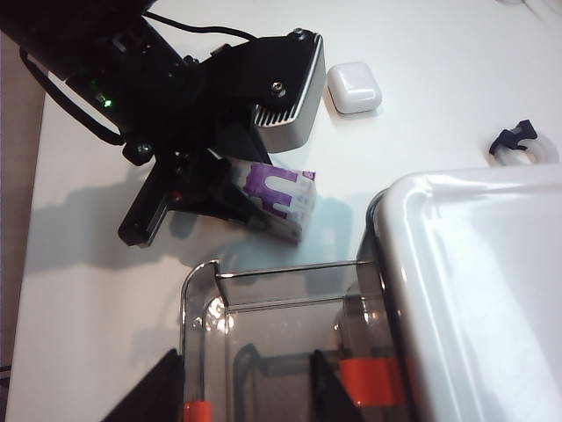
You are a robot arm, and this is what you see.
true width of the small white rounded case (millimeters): 45
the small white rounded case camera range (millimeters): 369
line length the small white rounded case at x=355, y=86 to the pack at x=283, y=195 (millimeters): 161
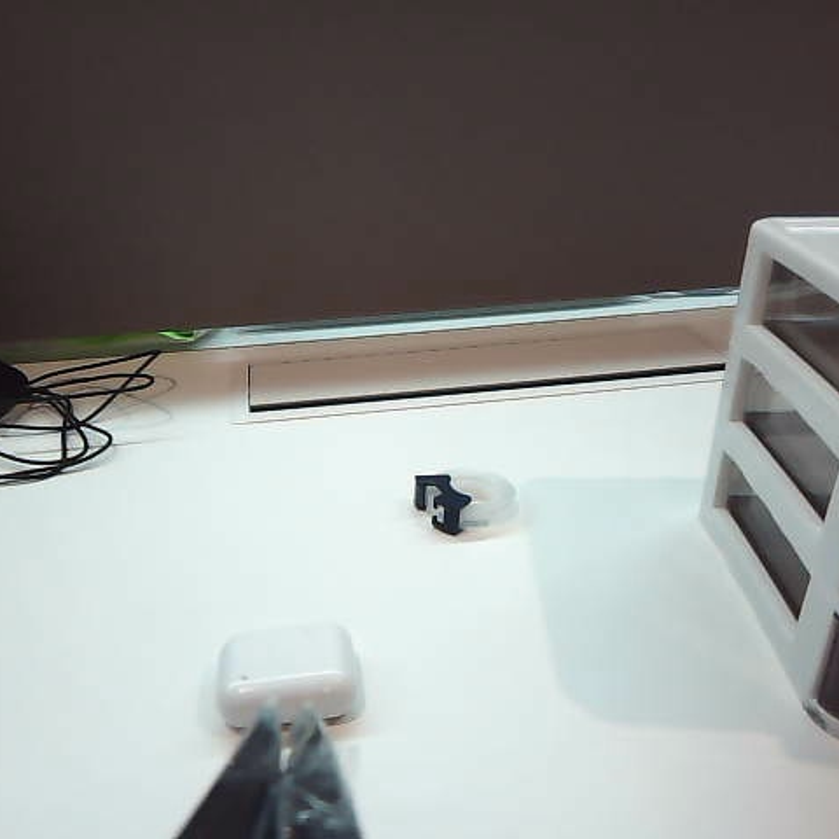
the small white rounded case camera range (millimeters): 308
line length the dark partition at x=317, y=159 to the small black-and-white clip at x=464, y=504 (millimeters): 325
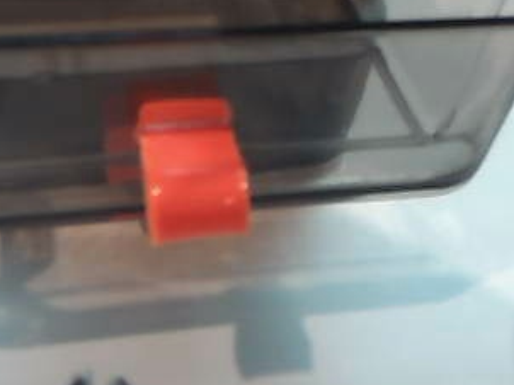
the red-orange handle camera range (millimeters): 118
